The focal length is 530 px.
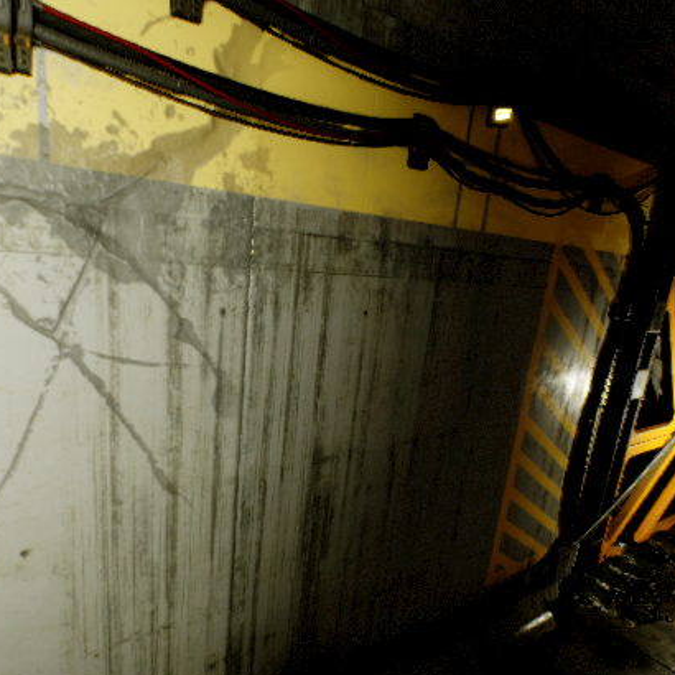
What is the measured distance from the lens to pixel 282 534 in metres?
4.42

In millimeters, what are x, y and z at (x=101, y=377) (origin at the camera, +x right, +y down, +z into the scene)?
(-1511, 266, 3237)

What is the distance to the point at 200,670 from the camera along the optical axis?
4.08 meters

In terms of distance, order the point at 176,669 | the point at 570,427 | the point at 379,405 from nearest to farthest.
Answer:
the point at 176,669 < the point at 379,405 < the point at 570,427

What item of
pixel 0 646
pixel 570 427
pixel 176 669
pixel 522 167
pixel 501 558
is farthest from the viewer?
pixel 570 427

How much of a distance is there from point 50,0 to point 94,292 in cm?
147

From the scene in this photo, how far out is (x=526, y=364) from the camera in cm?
641

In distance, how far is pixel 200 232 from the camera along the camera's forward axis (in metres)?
3.54

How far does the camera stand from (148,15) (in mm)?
3163

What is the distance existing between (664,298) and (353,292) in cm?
625

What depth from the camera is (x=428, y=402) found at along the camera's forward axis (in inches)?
212

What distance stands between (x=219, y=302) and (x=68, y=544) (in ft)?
6.35

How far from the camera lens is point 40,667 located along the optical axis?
3.21m

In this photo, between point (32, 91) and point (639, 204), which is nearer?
point (32, 91)

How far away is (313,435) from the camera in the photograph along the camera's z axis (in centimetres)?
447

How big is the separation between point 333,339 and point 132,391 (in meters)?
1.72

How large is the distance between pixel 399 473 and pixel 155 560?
2.58 m

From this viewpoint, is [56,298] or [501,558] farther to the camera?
[501,558]

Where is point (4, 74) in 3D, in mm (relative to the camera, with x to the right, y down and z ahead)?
(-1696, -1308, 2737)

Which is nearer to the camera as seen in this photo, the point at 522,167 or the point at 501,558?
the point at 522,167

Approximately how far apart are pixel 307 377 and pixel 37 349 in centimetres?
204

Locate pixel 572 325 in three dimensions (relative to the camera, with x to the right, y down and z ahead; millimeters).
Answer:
(2889, -97, 6913)

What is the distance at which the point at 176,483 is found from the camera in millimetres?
3688
